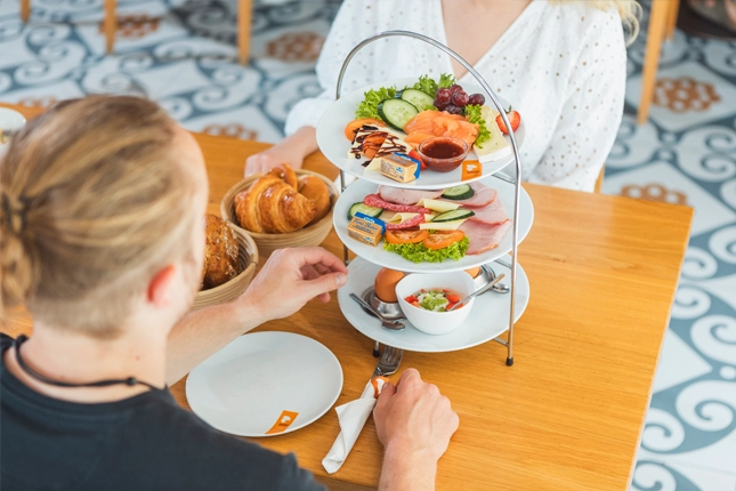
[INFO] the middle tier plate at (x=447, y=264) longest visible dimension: 0.8ft
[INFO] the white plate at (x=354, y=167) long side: 0.8ft
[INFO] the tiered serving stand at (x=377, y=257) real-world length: 1.5ft
